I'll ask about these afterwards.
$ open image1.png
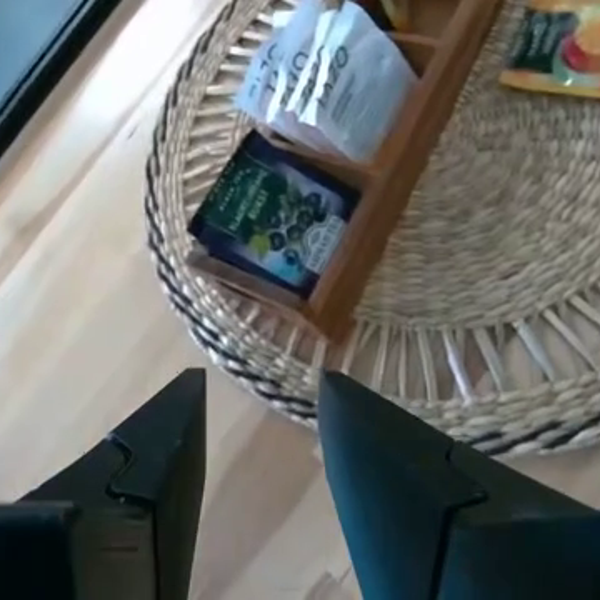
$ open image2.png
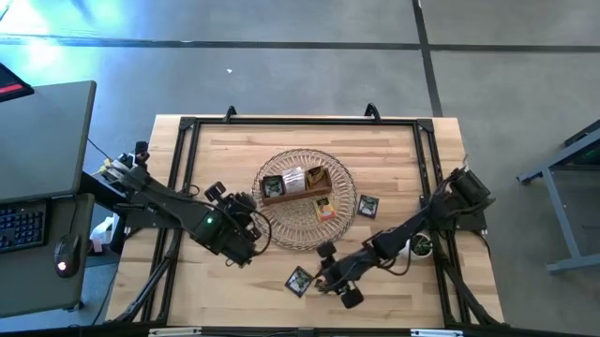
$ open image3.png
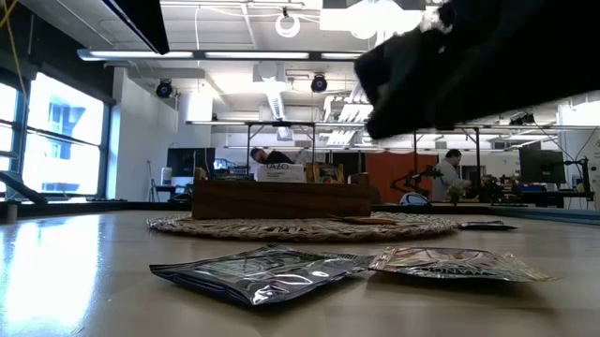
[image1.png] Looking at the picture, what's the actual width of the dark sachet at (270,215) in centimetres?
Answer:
7.1
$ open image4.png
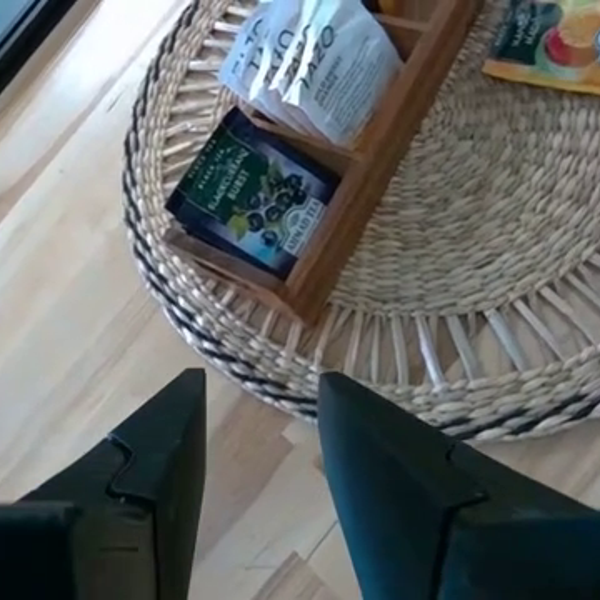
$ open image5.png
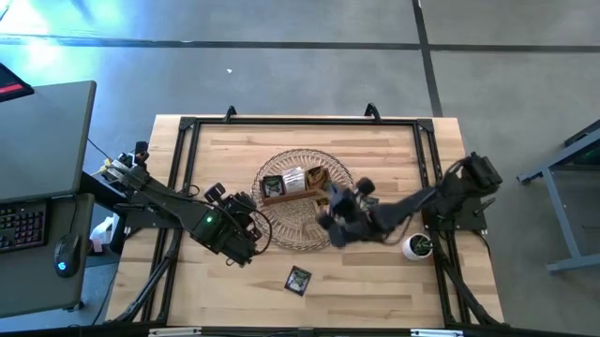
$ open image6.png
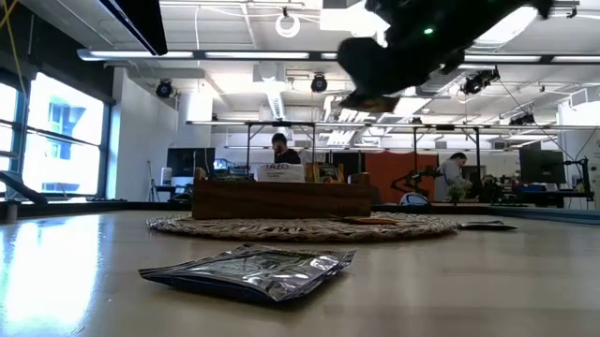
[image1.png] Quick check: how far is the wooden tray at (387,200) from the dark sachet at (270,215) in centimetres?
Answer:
6.3
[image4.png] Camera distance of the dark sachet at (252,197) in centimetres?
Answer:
28.2
